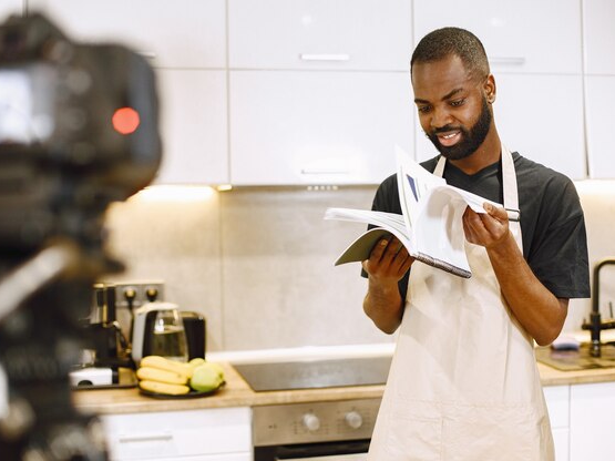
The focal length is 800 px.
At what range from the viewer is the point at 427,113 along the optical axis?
1.52 meters

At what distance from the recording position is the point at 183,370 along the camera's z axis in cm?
220

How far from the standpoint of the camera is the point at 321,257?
287 centimetres

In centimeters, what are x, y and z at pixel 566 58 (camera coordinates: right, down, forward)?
(86, -57, 265)

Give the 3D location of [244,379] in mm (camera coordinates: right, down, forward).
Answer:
(-190, 448, 2413)

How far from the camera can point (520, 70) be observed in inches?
103

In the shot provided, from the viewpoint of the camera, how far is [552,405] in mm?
2378

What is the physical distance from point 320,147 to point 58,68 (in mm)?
2234

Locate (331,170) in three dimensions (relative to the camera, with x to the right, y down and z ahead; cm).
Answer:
(8, -19, 251)

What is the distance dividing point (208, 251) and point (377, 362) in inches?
27.4

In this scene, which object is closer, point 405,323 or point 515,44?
point 405,323

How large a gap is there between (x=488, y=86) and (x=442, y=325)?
472 mm

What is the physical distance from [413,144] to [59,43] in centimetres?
231

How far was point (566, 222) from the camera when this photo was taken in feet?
5.01

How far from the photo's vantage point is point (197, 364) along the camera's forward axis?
232cm

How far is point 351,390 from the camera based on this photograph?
2.24m

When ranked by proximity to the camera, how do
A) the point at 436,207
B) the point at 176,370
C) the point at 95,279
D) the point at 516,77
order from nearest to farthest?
the point at 95,279
the point at 436,207
the point at 176,370
the point at 516,77

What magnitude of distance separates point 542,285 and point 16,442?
1.27 m

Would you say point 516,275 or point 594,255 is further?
point 594,255

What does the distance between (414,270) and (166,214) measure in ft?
4.42

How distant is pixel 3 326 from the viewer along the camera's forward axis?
31 centimetres

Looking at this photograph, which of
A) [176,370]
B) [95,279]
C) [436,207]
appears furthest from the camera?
[176,370]

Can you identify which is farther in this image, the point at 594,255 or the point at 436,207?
the point at 594,255
